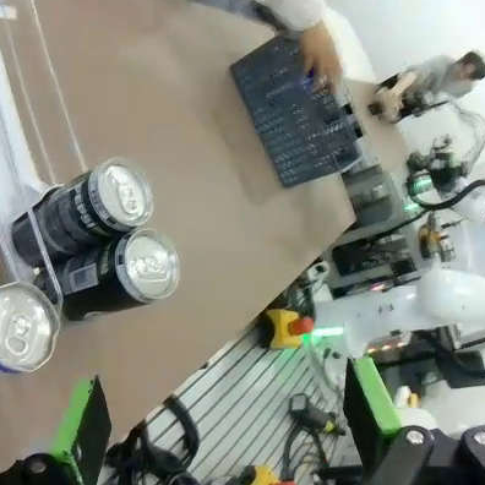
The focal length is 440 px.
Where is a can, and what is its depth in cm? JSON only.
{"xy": [127, 273], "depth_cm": 30.6}
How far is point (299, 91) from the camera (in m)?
0.82
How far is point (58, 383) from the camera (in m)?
0.39
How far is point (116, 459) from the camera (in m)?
0.56
